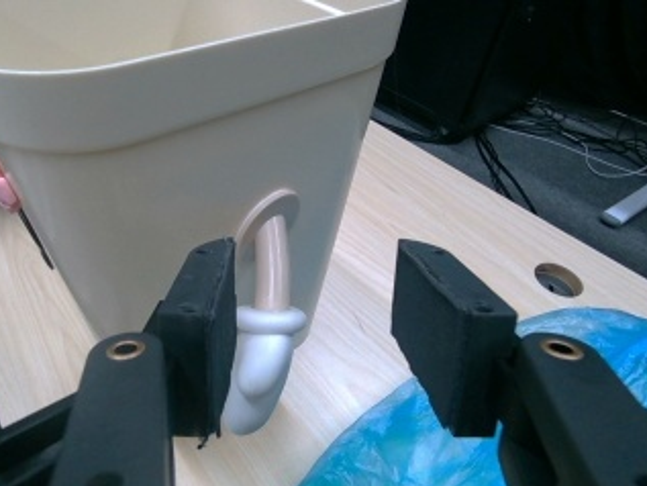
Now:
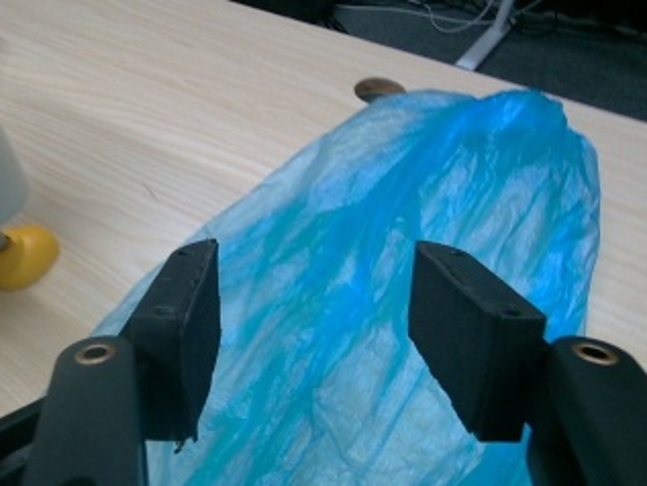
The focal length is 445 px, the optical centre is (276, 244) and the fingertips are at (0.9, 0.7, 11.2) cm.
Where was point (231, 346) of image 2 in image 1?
out of view
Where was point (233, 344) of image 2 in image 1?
[424, 484]
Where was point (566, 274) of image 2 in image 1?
out of view
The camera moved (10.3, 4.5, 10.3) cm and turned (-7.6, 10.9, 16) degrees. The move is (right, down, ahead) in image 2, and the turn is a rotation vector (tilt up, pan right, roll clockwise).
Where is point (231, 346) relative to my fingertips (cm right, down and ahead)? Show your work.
Same point in image 1: out of view, so can't triangulate
Estimated depth ≈ 24.5 cm
Right of the camera = (x − centre x) × depth / focal length = (231 − 276) × 24.5 / 445 = -2.5 cm
Down from the camera = (y − centre y) × depth / focal length = (346 − 244) × 24.5 / 445 = 5.6 cm
From the fingertips = (right, down, depth) − fingertips = (-2.5, 5.6, 24.5) − (0.9, 0.7, 11.2) = (-3.4, 4.9, 13.3) cm
Between the fingers? no
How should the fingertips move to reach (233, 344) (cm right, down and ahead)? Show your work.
Same point in image 1: (424, 484)
Lens distortion: small
Without the rotation = (424, 484) rotated by (7.6, -10.9, -16) degrees = (376, 370)
Disparity in x = 376 − 233 = 143 px
Pixels from centre = 376 − 276 = 100 px
Depth = (focal length × move right − pixels from centre × move ahead) / disparity = (445 × 10.3 − 100 × 10.3) / 143 = (4583.5 − 1030) / 143 = 3553.5 / 143 = 24.8 cm
Right of the camera = (x − centre x) × depth / focal length = (233 − 276) × 24.8 / 445 = -2.4 cm
Down from the camera = (y − centre y) × depth / focal length = (344 − 244) × 24.8 / 445 = 5.6 cm
From the fingertips = (right, down, depth) − fingertips = (-2.4, 5.6, 24.8) − (0.9, 0.7, 11.2) = (-3.3, 4.9, 13.6) cm
Between the fingers? no
